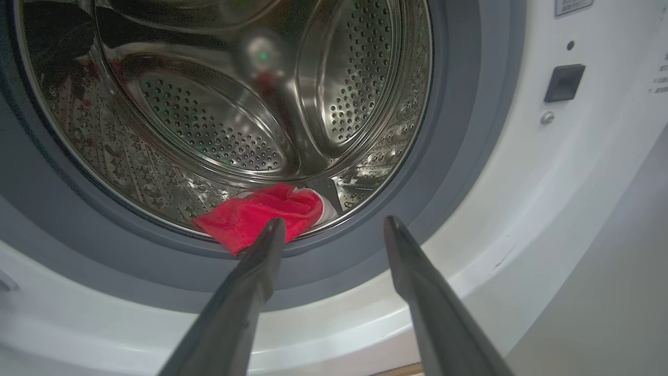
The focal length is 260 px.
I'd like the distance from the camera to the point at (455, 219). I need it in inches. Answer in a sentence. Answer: The depth of the point at (455, 219) is 8.2 inches.
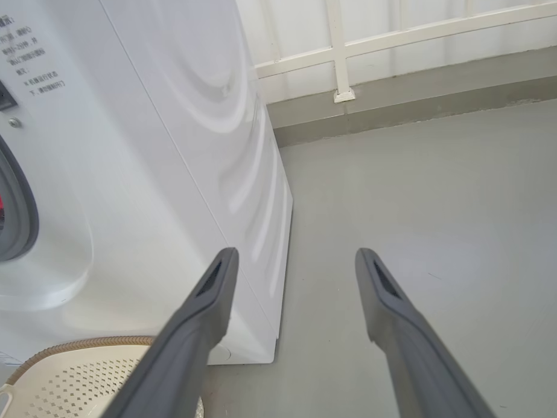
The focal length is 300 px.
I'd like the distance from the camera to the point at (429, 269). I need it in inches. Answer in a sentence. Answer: The depth of the point at (429, 269) is 21.6 inches.
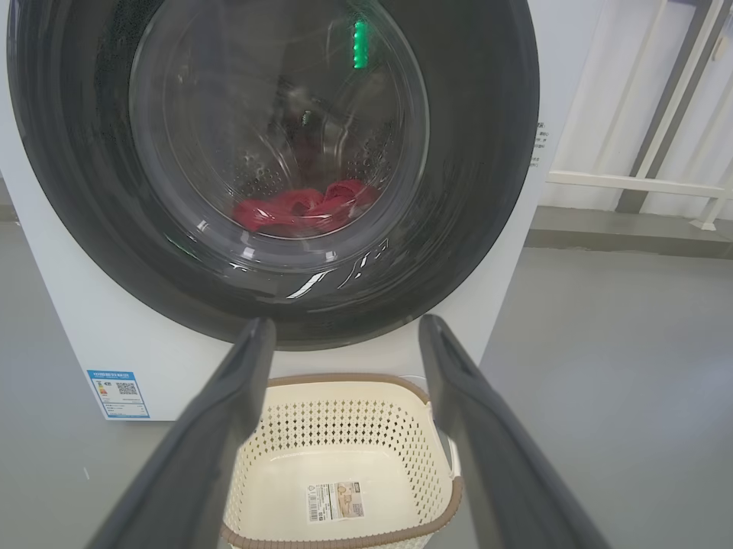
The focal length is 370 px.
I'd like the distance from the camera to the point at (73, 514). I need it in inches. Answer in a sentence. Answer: The depth of the point at (73, 514) is 18.2 inches.
